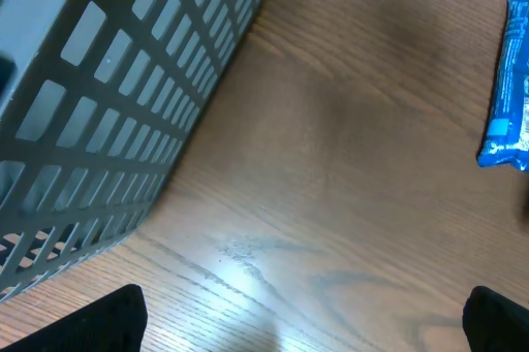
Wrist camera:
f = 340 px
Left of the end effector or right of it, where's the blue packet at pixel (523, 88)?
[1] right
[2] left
1
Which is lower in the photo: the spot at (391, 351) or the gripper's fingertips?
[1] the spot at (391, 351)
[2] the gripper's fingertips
1
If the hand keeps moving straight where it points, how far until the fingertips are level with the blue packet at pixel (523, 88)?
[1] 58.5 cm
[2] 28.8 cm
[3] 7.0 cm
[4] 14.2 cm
2
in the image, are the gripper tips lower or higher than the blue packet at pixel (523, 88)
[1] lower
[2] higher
1
